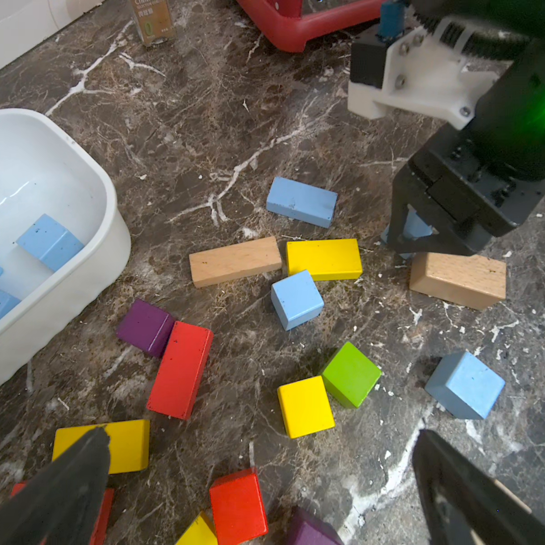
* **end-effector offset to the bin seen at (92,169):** left: 5 inches, up: 2 inches, forward: 7 inches
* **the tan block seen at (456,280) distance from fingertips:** 8 inches
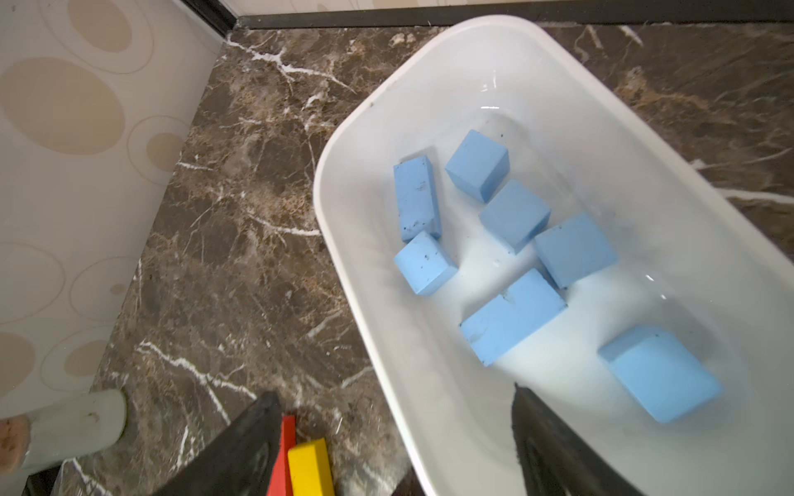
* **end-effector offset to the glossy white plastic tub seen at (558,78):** right: 3 inches, up: 4 inches, forward: 4 inches
